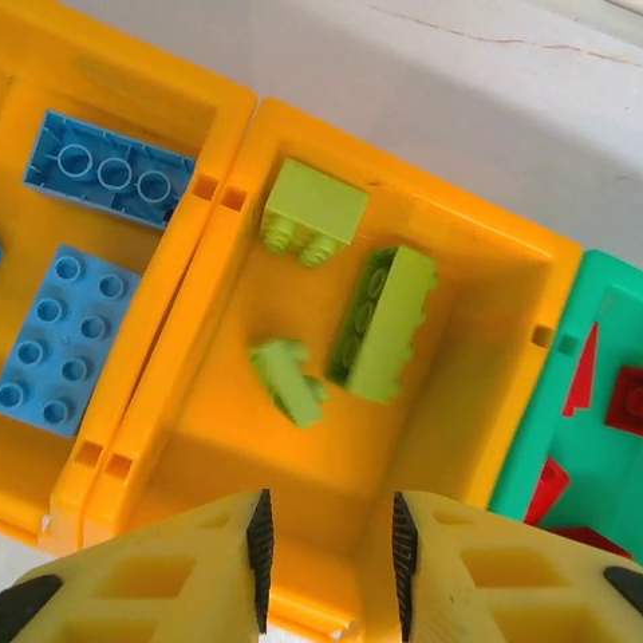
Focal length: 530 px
Would the light blue brick at (44, 387) be cut away before the middle if you cropped the photo bit by bit from its right side?
no
If a pointer moved straight across the picture from left to right, would it pass the lime green lego at (312, 213) before the light blue brick at (44, 387)?
no
A bar sliding in from the right side of the image would reach which one last, the blue lego at (86, 164) or the lime green lego at (312, 213)?
the blue lego
